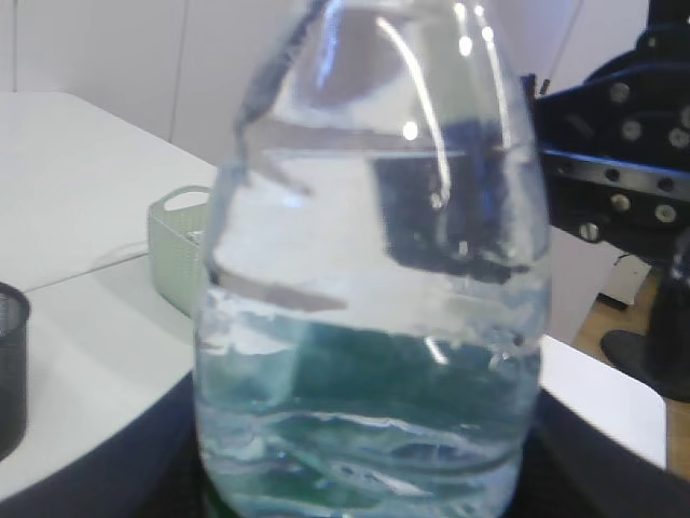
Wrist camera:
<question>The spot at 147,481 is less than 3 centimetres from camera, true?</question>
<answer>Nope</answer>
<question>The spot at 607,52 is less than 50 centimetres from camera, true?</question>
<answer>Nope</answer>
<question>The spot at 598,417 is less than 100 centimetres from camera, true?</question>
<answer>Yep</answer>
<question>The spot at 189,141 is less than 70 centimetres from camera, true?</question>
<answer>Nope</answer>
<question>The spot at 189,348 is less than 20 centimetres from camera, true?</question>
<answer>Nope</answer>
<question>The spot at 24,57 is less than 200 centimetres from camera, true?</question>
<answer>Yep</answer>
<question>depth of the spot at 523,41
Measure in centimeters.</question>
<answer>133.0</answer>
